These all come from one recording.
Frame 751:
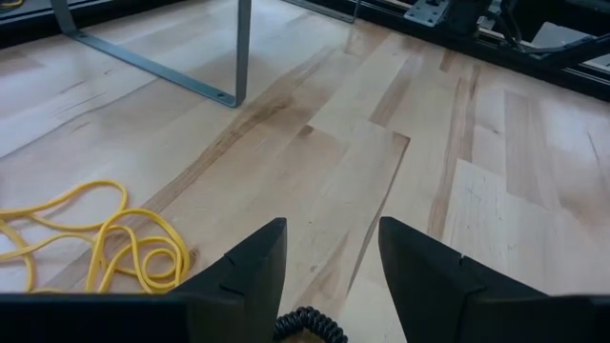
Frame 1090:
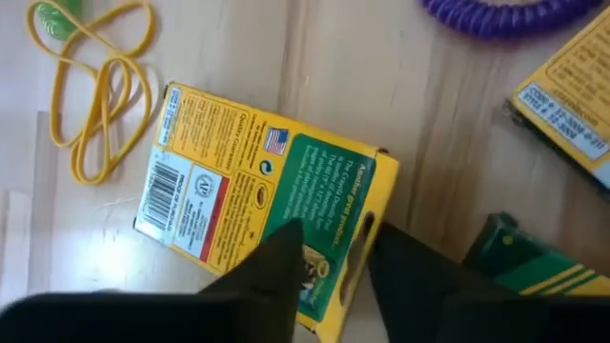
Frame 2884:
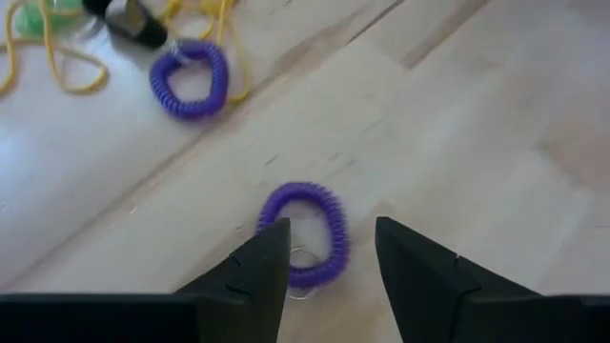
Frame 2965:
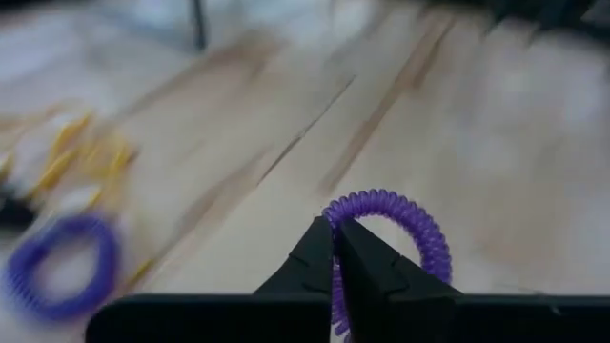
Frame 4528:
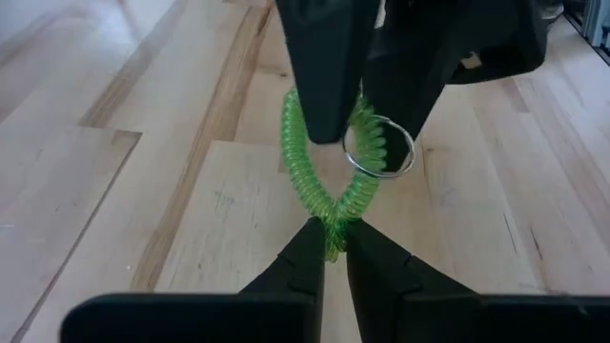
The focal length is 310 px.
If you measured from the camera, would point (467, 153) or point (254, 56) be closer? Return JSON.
{"value": "point (467, 153)"}
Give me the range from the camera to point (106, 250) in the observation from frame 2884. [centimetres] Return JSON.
{"value_cm": 15.8}
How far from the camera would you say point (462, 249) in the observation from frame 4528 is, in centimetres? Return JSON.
{"value_cm": 15.5}
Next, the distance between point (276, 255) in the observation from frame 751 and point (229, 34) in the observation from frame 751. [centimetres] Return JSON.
{"value_cm": 36.3}
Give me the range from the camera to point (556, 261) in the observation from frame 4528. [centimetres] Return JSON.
{"value_cm": 15.4}
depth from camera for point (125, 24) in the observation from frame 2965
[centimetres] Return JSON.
{"value_cm": 33.0}
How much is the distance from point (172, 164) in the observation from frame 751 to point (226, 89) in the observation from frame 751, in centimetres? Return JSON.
{"value_cm": 10.6}
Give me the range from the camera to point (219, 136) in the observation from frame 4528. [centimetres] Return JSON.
{"value_cm": 19.3}
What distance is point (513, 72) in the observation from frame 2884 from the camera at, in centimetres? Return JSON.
{"value_cm": 20.6}
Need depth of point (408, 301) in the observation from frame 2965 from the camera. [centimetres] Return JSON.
{"value_cm": 5.1}
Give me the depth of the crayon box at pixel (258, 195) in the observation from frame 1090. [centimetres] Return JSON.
{"value_cm": 10.6}
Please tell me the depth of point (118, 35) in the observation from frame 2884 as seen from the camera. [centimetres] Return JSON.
{"value_cm": 20.1}
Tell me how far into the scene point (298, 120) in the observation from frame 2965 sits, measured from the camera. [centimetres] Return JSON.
{"value_cm": 24.6}
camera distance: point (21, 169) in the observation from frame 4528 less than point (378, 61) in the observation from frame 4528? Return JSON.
{"value": false}
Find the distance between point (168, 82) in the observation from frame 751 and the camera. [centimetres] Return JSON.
{"value_cm": 28.1}
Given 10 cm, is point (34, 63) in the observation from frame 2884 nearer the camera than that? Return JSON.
{"value": false}
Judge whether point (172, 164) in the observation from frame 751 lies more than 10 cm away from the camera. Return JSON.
{"value": true}
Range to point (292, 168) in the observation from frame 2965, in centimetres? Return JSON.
{"value_cm": 21.1}
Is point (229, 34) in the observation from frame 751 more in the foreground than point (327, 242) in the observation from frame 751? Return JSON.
{"value": false}
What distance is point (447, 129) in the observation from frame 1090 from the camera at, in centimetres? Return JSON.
{"value_cm": 10.1}
